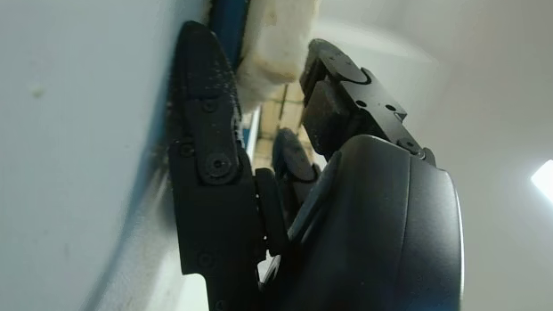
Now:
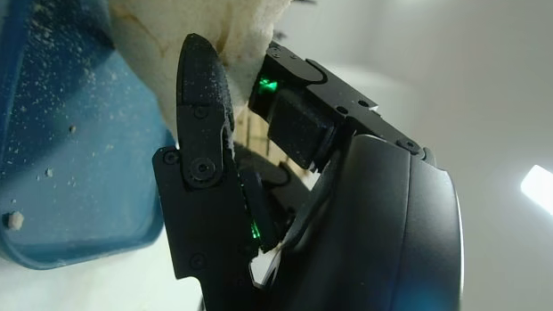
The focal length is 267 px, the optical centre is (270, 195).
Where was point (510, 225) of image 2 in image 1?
[514, 218]
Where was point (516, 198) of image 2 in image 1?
[523, 194]
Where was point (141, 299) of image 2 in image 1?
hidden
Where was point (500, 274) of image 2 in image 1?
[494, 262]
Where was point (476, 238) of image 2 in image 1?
[478, 226]
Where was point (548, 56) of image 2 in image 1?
out of view
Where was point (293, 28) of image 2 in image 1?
out of view
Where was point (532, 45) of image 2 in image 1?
out of view
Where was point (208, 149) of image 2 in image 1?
on the gripper
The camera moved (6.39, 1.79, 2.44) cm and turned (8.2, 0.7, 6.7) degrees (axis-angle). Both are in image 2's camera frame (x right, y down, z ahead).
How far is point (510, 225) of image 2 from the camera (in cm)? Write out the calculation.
Match in image 1: (514, 218)
Lens distortion: small
Without the rotation = (514, 218) rotated by (-8.2, -0.7, -6.7) degrees = (515, 228)
Disparity in x = 515 - 510 = 5 px, too small to triangulate
Estimated depth: about 203.9 cm
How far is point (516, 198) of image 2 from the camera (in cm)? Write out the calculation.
Match in image 1: (523, 194)
Lens distortion: small
Without the rotation = (523, 194) rotated by (-8.2, -0.7, -6.7) degrees = (518, 203)
Disparity in y = 203 - 198 = 5 px, too small to triangulate
Estimated depth: about 201.1 cm
